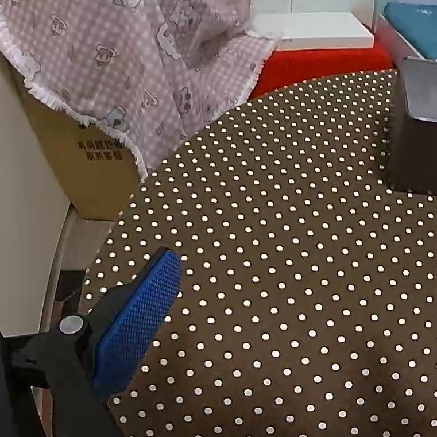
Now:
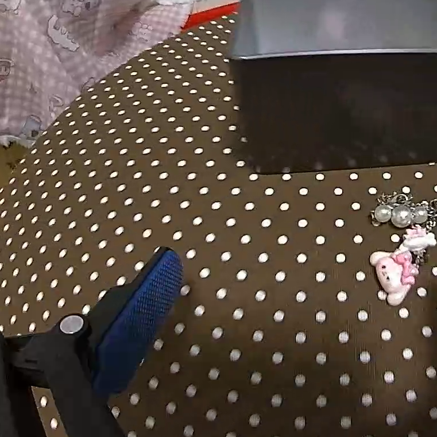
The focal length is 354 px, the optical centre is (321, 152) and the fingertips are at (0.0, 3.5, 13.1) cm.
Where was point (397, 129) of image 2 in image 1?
out of view
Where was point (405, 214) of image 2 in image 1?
out of view
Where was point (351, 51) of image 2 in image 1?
out of view
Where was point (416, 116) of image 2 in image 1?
out of view
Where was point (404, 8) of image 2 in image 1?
out of view
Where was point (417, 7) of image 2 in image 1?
out of view
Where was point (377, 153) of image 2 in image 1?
out of view
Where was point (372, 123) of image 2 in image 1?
out of view
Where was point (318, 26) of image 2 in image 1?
[429, 100]
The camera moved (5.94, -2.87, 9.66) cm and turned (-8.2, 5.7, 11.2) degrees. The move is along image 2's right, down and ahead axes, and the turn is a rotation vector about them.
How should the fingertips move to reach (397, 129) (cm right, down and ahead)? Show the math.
In image 1: out of view, so can't triangulate
Depth ≈ 15.7 cm
Right of the camera = (x - centre x) · depth / focal length = (397 - 321) · 15.7 / 354 = 3.4 cm
Down from the camera = (y - centre y) · depth / focal length = (129 - 152) · 15.7 / 354 = -1.0 cm
Offset = (right, down, depth) - fingertips = (3.4, -1.0, 15.7) - (0.0, 3.5, 13.1) = (3.4, -4.5, 2.6) cm
Between the fingers? no
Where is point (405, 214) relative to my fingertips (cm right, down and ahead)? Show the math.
In image 1: out of view, so can't triangulate
Depth ≈ 15.0 cm
Right of the camera ≈ 3.7 cm
Down from the camera ≈ 2.7 cm
Offset = (right, down, depth) - fingertips = (3.7, 2.7, 15.0) - (0.0, 3.5, 13.1) = (3.7, -0.8, 1.9) cm
Between the fingers? no
